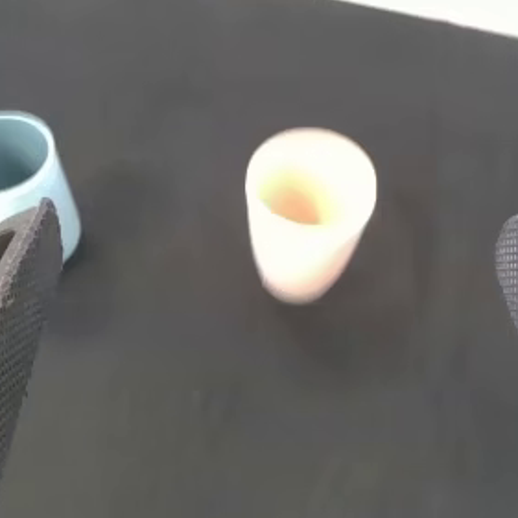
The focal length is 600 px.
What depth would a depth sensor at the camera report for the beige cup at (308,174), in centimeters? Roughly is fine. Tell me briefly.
Somewhere near 40 cm.

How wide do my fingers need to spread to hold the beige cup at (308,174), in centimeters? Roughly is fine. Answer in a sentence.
I'd say 7 cm.

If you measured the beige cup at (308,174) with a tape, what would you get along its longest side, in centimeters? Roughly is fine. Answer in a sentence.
It comes to about 12 cm.

